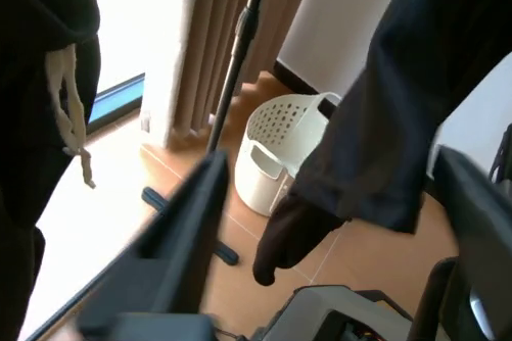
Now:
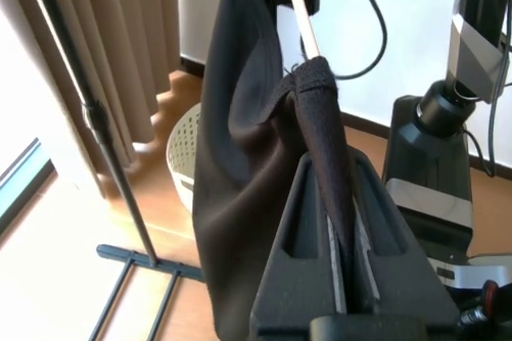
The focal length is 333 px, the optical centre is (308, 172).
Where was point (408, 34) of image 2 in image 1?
[498, 104]
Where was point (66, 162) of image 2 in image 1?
[153, 100]
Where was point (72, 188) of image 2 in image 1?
[140, 131]
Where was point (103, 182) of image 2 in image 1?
[171, 134]
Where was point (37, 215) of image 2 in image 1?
[102, 141]
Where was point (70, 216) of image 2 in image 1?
[129, 153]
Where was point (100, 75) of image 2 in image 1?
[223, 32]
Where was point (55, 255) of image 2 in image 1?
[103, 181]
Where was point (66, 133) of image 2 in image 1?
[171, 70]
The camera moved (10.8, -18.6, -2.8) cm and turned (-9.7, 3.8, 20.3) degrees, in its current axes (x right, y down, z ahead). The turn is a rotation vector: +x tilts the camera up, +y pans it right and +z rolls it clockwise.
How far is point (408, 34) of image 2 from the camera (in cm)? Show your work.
Same point in image 1: (498, 104)
Lens distortion: small
With the camera's turn undone = (498, 104) rotated by (9.7, -3.8, -20.3) degrees = (436, -15)
Shift in y = -15 - 34 = -49 px
Pixels from centre = -15 - 172 = -187 px
Depth = (focal length * move down - pixels from centre * move ahead) / shift = (333 * (-18.6) - (-187) * (-2.8)) / (-49) = (-6193.8 - 523.6) / (-49) = -6717.4 / (-49) = 137.1 cm
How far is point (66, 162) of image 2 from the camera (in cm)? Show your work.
Same point in image 1: (153, 100)
Lens distortion: small
With the camera's turn undone = (153, 100) rotated by (9.7, -3.8, -20.3) degrees = (92, 104)
Shift in y = 104 - 162 = -58 px
Pixels from centre = 104 - 172 = -68 px
Depth = (focal length * move down - pixels from centre * move ahead) / shift = (333 * (-18.6) - (-68) * (-2.8)) / (-58) = (-6193.8 - 190.4) / (-58) = -6384.2 / (-58) = 110.1 cm
